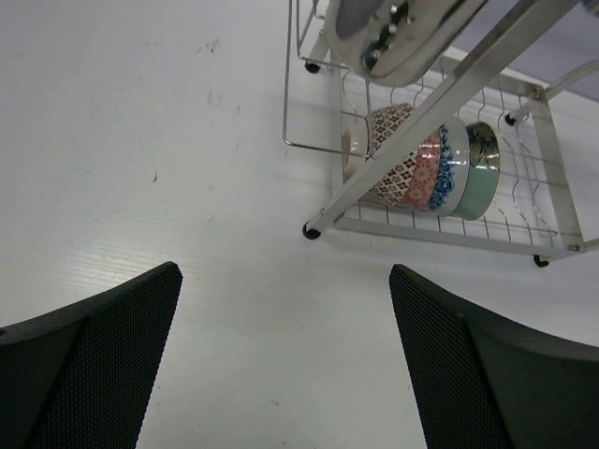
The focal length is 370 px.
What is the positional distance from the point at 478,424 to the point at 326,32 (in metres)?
0.192

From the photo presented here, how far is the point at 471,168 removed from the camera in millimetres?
389

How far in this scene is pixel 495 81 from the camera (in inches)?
22.65

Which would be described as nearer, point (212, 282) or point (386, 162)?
point (386, 162)

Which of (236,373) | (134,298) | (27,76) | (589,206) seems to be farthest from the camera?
(589,206)

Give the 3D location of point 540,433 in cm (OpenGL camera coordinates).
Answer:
(4.1, -3.5, -6.1)

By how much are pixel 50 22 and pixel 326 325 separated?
49.4cm

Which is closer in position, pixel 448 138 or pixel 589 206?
pixel 448 138

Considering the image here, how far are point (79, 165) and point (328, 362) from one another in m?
0.353

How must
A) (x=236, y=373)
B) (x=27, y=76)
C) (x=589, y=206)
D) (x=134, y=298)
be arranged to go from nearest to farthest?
(x=134, y=298) → (x=236, y=373) → (x=27, y=76) → (x=589, y=206)

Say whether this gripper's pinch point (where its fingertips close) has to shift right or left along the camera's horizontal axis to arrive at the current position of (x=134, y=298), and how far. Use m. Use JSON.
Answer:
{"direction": "left", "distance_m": 0.043}

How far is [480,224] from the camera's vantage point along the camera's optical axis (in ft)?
1.783

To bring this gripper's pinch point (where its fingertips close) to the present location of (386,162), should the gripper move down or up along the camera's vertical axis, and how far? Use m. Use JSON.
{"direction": "up", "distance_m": 0.069}

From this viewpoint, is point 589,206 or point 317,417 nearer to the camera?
point 317,417

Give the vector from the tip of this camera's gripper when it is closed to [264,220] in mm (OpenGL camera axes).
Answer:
(-35, 26, -295)

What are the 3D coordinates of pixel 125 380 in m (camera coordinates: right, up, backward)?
(-0.049, -0.044, -0.104)

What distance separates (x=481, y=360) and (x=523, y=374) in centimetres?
1.4

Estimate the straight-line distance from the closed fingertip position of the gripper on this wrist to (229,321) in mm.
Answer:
268

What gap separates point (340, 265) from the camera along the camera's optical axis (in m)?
0.455

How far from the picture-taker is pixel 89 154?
1.331ft

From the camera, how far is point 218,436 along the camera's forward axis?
35.7 centimetres

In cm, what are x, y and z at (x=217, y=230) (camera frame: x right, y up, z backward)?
(-9.3, -0.4, -42.3)

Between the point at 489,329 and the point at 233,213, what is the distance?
0.375 metres

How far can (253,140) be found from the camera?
474 millimetres

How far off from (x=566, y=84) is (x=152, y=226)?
62.5 cm

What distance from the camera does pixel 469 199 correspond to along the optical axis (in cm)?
40.2

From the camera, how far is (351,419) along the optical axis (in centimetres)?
40.0
